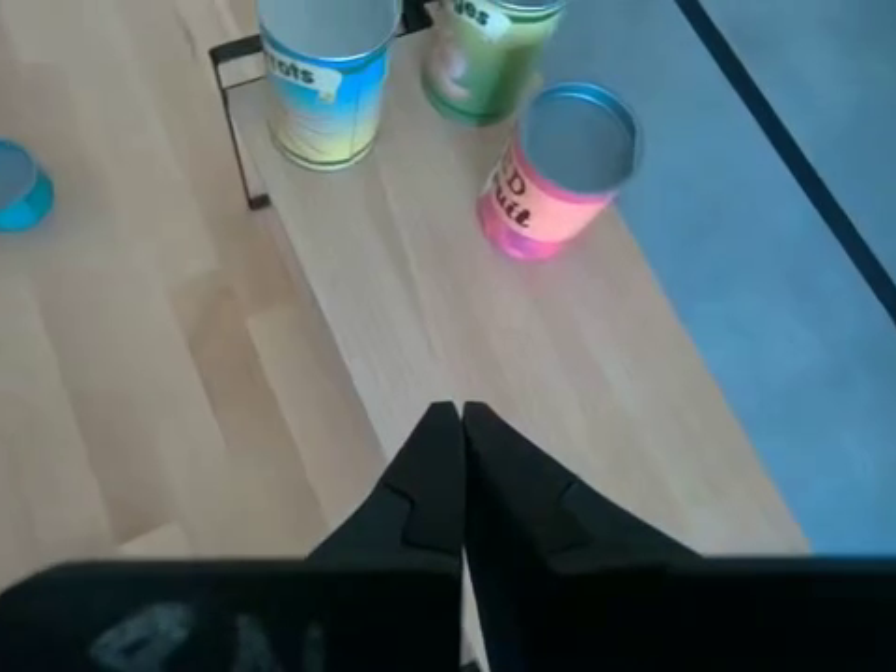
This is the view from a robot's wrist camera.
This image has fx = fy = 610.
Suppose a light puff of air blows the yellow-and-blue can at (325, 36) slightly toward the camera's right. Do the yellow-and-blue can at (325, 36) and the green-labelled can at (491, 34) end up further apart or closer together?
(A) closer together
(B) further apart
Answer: A
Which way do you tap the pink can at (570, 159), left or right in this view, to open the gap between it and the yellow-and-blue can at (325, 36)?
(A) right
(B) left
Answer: A
